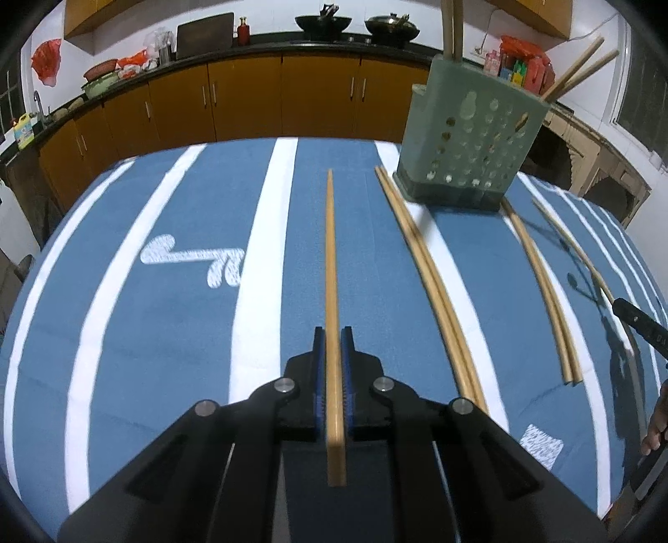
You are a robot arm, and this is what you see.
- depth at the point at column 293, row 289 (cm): 16.3
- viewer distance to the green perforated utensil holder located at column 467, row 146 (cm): 18.6
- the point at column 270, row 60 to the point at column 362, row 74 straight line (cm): 45.7
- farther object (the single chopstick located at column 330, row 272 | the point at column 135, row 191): point at column 135, row 191
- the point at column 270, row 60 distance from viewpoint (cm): 88.6
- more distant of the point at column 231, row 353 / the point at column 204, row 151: point at column 204, row 151
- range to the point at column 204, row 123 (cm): 109.8
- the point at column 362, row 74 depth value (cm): 98.0
